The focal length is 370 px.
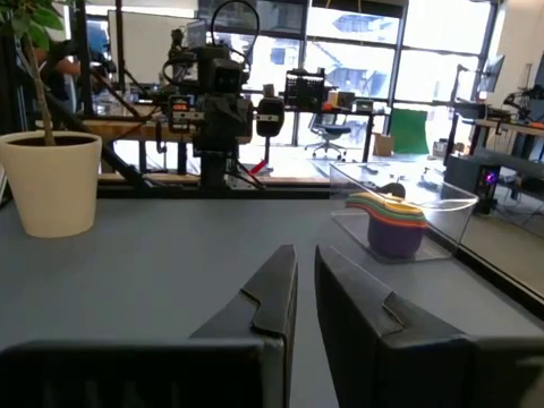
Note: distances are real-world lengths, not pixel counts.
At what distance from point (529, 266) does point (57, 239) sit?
298.7 centimetres

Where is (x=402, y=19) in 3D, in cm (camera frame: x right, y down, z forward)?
(169.2, -237.6, 471.6)

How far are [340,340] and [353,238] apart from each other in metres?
0.51

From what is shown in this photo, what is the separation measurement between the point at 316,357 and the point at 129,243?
292 mm

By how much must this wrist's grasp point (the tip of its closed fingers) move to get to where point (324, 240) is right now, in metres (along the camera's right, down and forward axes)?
(0.067, 0.036, 0.445)

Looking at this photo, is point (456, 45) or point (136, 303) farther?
point (456, 45)

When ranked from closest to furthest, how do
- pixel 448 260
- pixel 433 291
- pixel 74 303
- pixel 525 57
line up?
pixel 74 303
pixel 433 291
pixel 448 260
pixel 525 57

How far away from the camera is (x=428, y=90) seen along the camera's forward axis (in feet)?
16.49

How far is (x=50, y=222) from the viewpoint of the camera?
0.48m

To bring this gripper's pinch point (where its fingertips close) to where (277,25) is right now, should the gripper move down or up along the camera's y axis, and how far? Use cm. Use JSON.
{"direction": "up", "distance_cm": 220.8}

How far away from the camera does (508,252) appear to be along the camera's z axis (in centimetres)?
275.8

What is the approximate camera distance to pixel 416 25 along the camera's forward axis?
4.78 m

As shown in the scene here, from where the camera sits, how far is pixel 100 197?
0.64m

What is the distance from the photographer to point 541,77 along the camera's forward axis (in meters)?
4.54

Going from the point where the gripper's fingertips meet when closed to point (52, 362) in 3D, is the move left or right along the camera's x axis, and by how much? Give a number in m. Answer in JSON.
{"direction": "left", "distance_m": 0.033}

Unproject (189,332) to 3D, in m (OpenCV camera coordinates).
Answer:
(-0.075, 0.118, 0.337)

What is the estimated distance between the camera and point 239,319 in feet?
0.21

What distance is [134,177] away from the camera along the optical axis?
2.219 ft

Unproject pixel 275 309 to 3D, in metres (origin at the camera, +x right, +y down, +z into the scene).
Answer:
(0.001, 0.019, 0.067)

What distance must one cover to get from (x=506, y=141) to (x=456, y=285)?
15.315ft

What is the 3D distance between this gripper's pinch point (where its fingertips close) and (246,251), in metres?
0.39

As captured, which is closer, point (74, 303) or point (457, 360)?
point (457, 360)

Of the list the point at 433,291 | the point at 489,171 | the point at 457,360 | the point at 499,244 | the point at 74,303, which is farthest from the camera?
the point at 489,171

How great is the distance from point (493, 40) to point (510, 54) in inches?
12.02

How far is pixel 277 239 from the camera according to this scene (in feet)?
1.78

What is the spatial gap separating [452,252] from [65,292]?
0.51 metres

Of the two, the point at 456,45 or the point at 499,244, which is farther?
the point at 456,45
